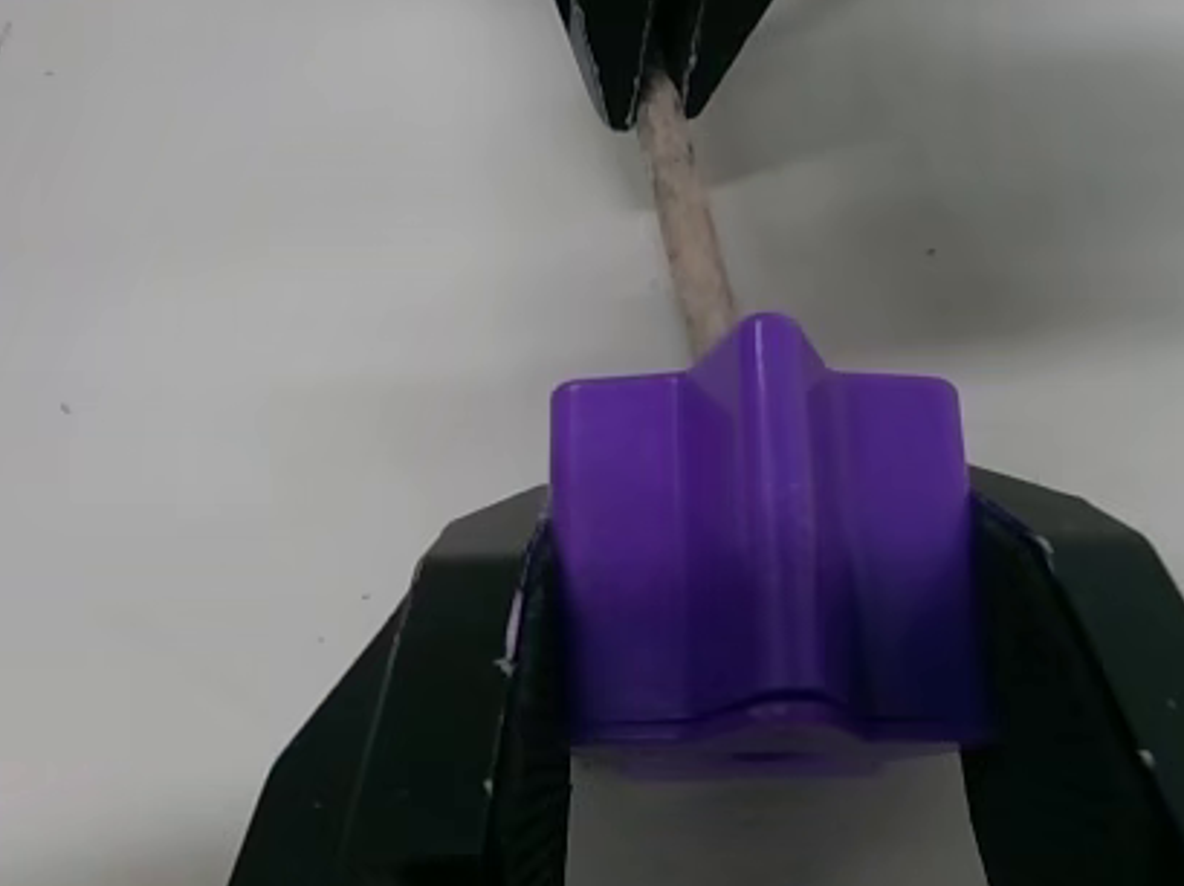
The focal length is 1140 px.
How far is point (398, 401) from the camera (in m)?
0.11
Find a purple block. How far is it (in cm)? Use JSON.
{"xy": [759, 508], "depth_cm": 7.7}
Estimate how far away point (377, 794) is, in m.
0.06
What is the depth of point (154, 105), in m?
0.12
